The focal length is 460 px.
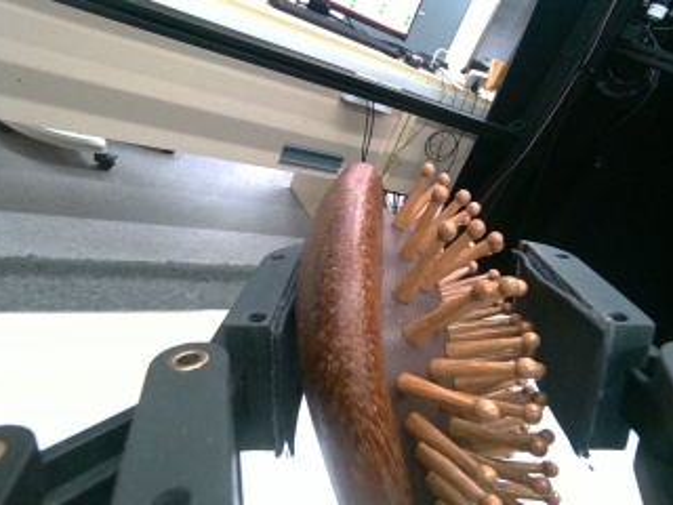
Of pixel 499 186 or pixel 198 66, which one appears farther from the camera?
pixel 499 186

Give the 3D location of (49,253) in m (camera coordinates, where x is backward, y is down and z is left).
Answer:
(-1.234, 0.003, 0.745)

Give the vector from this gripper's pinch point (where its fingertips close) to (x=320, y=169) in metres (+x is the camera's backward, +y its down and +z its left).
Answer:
(-1.378, -0.277, 0.065)

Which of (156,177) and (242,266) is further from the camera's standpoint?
(156,177)

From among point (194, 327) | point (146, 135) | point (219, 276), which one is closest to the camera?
point (194, 327)

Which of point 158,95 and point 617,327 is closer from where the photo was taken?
point 617,327

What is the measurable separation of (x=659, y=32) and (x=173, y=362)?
1.48 meters

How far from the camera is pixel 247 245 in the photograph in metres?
1.60

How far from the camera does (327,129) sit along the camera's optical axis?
140.1cm

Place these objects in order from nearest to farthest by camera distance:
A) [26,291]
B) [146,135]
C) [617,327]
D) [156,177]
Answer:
[617,327] < [26,291] < [146,135] < [156,177]

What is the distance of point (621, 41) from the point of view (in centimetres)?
114.3

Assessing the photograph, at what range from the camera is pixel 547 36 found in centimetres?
115.0

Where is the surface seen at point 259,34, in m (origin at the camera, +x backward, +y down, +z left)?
(-1.148, -0.543, 0.189)

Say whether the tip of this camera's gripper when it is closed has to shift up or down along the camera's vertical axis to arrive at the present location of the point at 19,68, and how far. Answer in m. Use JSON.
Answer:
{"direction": "up", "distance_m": 0.410}

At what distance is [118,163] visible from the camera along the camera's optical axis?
5.692 ft

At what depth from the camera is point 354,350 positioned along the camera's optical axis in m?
0.07

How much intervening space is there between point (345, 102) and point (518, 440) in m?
1.37

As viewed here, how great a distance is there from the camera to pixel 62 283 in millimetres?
1169

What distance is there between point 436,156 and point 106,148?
3.852 ft

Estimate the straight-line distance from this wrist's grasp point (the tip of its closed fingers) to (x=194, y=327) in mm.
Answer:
281

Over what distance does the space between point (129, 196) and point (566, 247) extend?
143.2cm

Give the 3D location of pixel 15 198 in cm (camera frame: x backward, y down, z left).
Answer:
(-136.4, -15.4, 91.6)

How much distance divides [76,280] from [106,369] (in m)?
1.03

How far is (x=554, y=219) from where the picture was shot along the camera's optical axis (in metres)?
1.41

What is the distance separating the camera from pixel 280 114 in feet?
4.32

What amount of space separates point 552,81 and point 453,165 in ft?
1.55

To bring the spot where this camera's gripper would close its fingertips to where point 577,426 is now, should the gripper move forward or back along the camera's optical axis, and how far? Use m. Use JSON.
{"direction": "back", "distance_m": 0.033}
